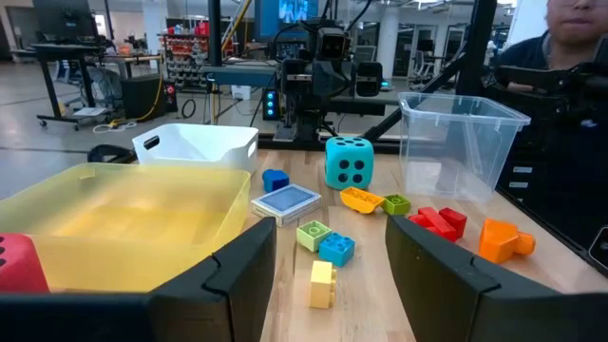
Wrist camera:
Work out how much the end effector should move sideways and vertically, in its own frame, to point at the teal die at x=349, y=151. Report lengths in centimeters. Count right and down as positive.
[6, 9]

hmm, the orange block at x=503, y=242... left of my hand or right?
right

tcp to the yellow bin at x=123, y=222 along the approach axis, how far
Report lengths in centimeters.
28

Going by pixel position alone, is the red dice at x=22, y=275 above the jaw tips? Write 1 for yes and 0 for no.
0

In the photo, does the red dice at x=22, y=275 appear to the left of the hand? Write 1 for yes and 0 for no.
1

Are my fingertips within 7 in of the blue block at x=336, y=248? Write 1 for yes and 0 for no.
0

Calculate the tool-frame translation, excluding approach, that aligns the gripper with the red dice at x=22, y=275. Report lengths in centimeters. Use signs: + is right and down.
[-22, 9]

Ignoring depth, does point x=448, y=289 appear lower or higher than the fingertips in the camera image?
lower

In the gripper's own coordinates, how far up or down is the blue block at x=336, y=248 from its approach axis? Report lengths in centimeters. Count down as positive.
15

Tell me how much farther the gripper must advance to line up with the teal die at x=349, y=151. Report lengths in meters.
0.41

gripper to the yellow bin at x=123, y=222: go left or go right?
left

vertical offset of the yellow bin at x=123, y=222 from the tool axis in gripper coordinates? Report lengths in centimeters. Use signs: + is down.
15

